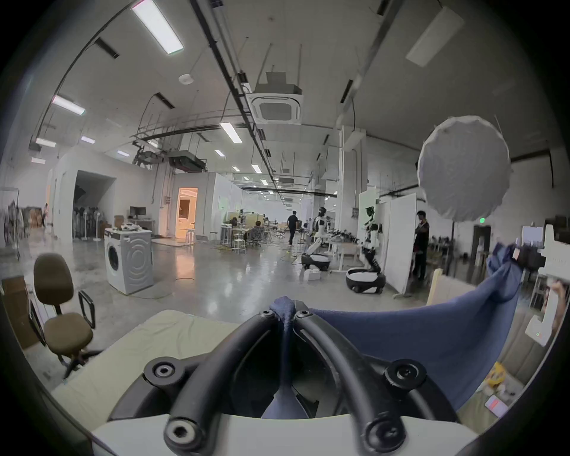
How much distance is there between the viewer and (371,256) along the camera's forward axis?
2.715 meters

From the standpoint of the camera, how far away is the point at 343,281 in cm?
323.9

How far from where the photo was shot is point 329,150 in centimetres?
683.5

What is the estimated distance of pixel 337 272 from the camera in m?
3.917

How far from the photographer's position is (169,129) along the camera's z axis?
222.63 inches

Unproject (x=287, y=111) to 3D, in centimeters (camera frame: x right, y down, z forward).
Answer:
(4.7, -227.1, 278.2)

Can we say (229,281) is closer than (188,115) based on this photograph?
Yes

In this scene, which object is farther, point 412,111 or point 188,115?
point 188,115

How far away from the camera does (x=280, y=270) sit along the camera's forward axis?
3.927 meters

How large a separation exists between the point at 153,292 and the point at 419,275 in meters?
5.417

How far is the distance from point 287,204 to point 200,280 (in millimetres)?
5605

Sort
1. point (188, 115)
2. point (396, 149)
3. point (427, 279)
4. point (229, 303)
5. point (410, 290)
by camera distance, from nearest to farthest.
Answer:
1. point (229, 303)
2. point (410, 290)
3. point (427, 279)
4. point (188, 115)
5. point (396, 149)

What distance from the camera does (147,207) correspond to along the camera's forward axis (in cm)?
573.9

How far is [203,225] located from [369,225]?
627.6 cm

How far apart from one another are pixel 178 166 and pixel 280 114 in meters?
5.337

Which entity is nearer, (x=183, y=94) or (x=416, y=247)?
(x=416, y=247)

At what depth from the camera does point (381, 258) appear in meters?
3.414

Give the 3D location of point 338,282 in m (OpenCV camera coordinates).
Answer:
(1.064, 1.089, 3.193)

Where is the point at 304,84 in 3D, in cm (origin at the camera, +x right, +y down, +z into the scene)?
(55.4, -427.0, 379.4)

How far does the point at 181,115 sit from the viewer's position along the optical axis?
501.0 centimetres

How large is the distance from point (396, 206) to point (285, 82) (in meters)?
4.448

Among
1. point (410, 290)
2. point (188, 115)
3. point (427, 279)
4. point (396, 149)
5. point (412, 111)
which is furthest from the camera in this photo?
point (396, 149)

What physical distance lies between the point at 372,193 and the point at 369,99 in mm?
3243
